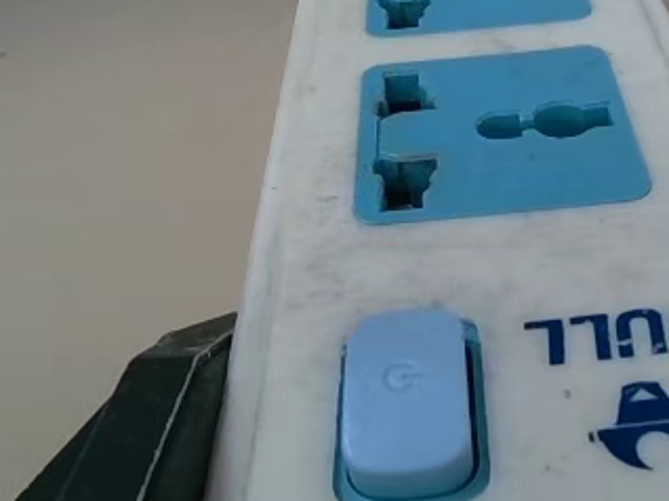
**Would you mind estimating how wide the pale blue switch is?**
Approximately 0.010 m

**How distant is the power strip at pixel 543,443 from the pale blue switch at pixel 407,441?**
Approximately 0.011 m

